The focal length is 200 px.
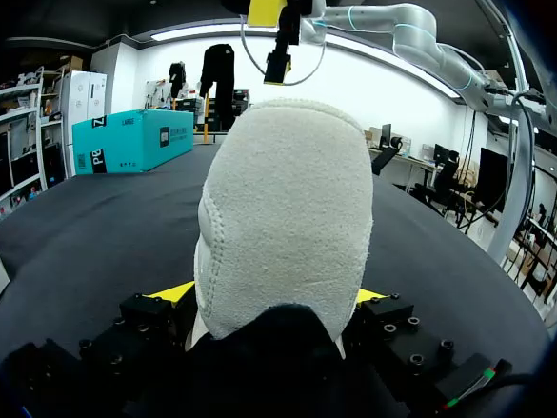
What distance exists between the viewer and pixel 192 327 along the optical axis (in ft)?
0.253

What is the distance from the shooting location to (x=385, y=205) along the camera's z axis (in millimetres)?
357

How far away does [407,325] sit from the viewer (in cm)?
5.7

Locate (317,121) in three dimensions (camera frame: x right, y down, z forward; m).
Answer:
(0.013, -0.029, 0.063)

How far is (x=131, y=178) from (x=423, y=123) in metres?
4.662

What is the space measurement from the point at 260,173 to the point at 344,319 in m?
0.061

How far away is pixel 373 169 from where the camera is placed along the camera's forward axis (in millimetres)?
2178

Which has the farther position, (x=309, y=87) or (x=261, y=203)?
(x=309, y=87)

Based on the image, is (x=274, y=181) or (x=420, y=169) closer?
(x=274, y=181)

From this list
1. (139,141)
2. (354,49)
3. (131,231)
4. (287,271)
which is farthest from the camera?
(354,49)

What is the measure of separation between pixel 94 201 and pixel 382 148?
3513 mm

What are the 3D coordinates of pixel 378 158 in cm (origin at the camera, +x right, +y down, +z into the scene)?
(127.4, -63.6, 227.5)

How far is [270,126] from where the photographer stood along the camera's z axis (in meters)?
0.063

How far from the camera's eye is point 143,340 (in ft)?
0.147

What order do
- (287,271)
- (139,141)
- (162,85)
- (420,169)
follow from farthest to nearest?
1. (420,169)
2. (162,85)
3. (139,141)
4. (287,271)

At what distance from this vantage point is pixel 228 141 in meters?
0.067

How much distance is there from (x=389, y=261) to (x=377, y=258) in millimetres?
16

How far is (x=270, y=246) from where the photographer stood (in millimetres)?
61

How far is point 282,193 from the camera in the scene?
0.201ft

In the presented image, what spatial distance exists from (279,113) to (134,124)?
462mm

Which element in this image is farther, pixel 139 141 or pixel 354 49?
pixel 354 49

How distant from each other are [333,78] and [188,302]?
11.896ft

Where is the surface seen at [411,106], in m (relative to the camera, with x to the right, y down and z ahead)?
(2.677, -2.025, 2.959)
